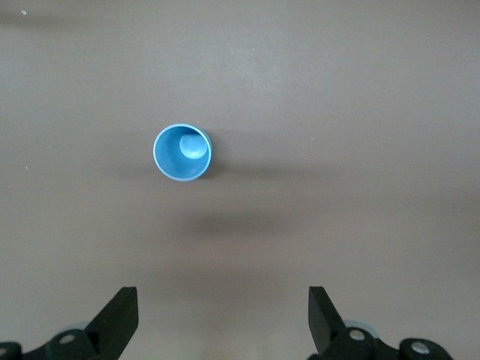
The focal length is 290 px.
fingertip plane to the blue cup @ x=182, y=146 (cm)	34
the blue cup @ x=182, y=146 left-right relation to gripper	left
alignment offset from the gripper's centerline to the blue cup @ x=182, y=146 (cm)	left: 9, up: 10
